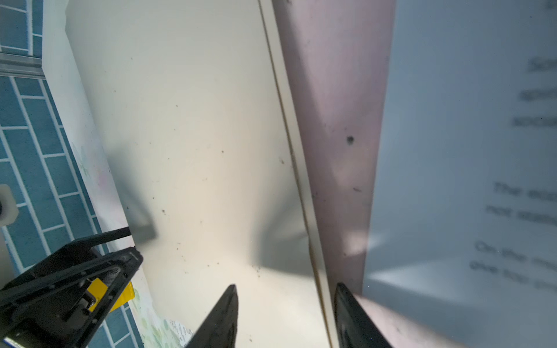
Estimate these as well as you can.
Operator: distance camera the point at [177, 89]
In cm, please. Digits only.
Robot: 11.5
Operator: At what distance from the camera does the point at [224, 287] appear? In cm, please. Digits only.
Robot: 14.4
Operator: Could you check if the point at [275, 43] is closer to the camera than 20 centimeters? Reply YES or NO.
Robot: YES
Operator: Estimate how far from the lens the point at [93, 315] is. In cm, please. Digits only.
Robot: 13.0
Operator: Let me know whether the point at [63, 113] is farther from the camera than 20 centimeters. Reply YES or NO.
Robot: YES
